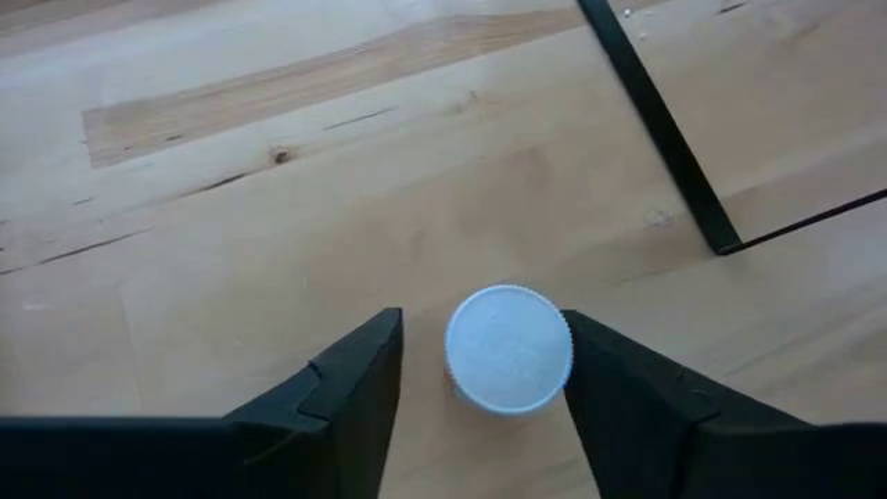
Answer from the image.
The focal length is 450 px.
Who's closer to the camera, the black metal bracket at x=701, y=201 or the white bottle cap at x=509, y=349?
the white bottle cap
